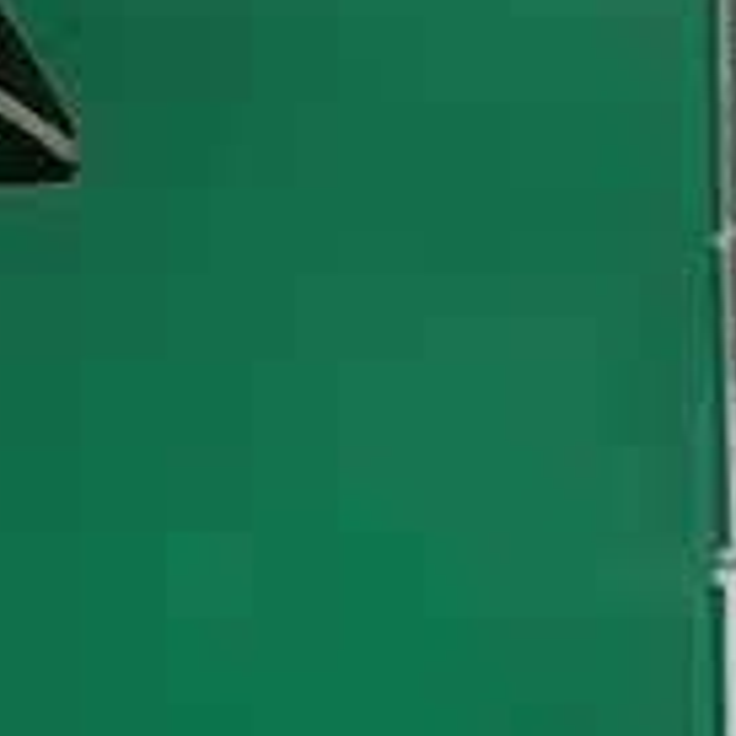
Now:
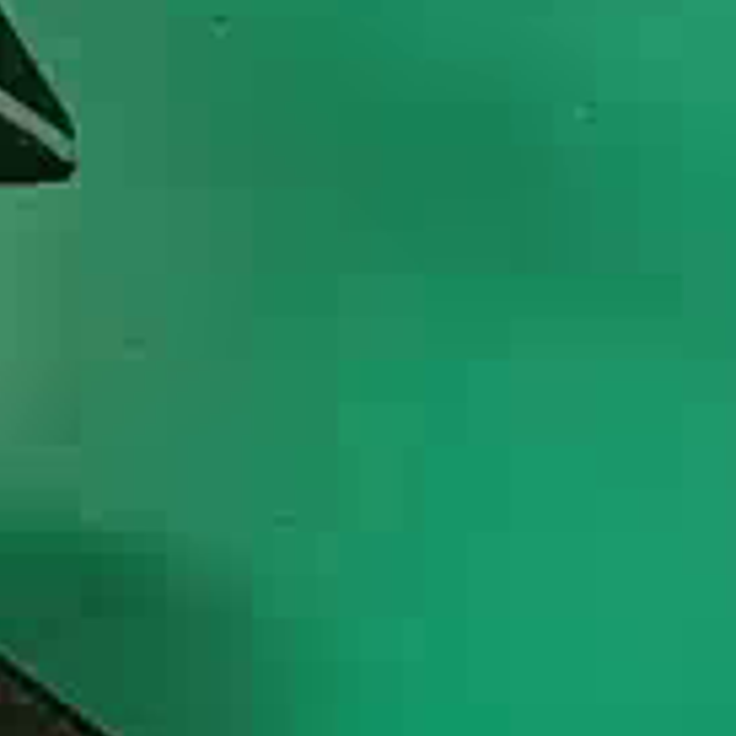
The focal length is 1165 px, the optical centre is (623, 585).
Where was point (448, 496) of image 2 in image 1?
[61, 349]
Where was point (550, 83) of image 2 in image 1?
[126, 19]
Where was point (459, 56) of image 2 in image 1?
out of view
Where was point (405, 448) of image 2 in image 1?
[22, 312]
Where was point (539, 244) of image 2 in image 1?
[124, 151]
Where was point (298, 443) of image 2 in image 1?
out of view
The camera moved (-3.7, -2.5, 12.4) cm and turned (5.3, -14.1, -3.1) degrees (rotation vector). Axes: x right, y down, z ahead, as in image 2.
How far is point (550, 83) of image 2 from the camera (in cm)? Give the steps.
Match in image 1: (126, 19)
Lens distortion: too large to triangulate
Depth ≈ 31.3 cm
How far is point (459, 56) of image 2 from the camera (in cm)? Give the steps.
Match in image 1: out of view, so can't triangulate
Depth ≈ 30.1 cm
